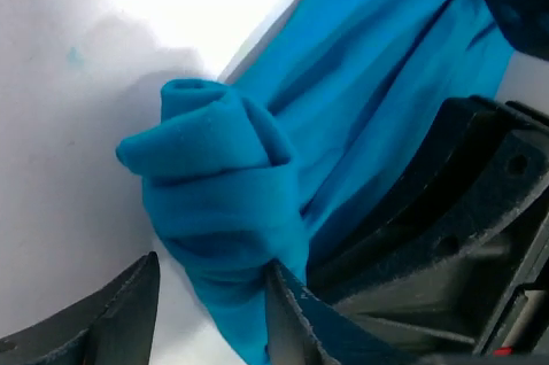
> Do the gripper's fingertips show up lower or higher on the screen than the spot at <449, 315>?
higher
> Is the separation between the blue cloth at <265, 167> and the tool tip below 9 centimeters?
yes
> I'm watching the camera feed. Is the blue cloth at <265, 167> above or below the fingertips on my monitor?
above
